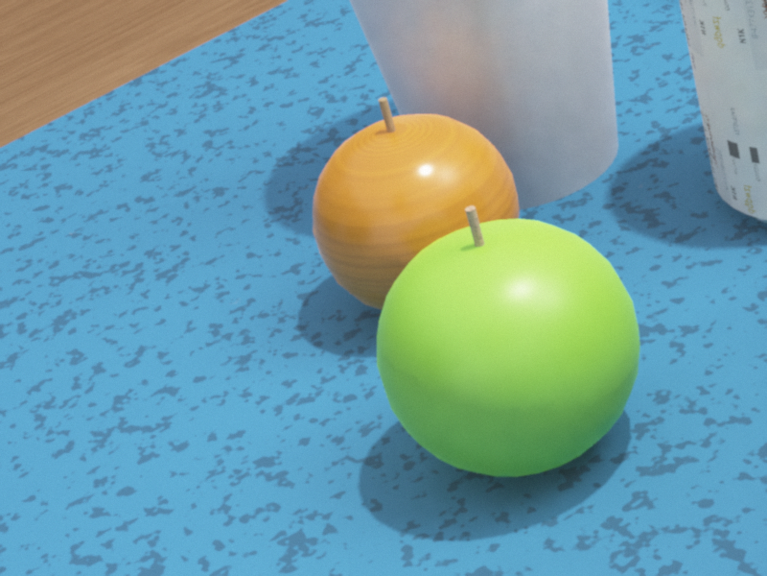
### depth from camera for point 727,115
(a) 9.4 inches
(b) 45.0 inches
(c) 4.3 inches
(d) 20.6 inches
(d)

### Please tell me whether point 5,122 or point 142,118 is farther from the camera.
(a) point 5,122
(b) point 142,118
(a)

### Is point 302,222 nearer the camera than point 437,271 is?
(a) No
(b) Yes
(a)

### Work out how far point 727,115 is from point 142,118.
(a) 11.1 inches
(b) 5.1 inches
(a)

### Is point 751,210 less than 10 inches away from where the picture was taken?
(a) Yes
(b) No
(b)

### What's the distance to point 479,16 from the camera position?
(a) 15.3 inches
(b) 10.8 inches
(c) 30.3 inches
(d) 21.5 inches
(d)

